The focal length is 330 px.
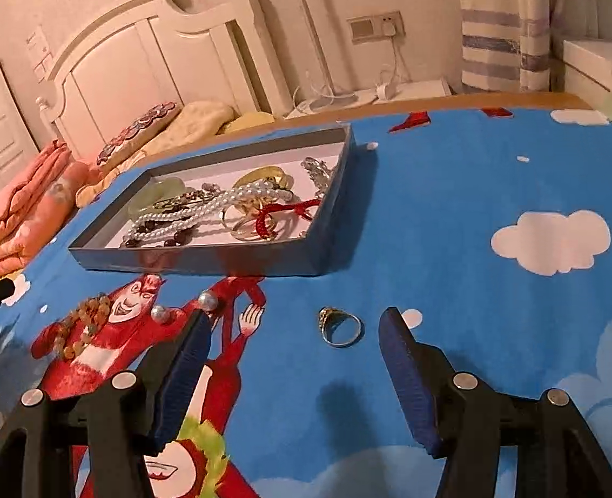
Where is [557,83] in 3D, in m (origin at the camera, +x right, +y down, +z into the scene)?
(0.425, -0.269, 0.386)

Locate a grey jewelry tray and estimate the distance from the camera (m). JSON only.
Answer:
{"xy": [207, 258], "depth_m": 0.231}

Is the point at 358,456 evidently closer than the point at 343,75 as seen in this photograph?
Yes

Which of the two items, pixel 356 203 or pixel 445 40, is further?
pixel 445 40

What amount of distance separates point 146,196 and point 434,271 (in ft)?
1.143

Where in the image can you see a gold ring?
(340,326)

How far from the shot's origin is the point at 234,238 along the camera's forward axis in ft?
0.903

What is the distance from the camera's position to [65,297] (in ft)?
0.964

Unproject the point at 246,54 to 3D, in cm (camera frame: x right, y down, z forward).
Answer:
(-20.6, -68.0, 101.6)

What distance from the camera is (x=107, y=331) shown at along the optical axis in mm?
230

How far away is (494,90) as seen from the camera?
59.1 centimetres

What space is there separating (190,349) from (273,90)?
1.130 metres

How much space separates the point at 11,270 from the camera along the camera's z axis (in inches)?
34.78

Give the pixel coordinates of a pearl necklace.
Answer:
(207, 206)

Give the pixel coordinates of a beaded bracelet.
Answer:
(82, 325)

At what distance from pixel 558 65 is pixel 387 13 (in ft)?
2.104

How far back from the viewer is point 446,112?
1.118ft

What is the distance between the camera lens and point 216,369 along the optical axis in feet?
0.592

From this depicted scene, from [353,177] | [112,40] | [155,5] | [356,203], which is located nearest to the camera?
[356,203]

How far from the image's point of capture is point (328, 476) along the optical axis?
4.67 inches

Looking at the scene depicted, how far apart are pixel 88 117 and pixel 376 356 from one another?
1852mm
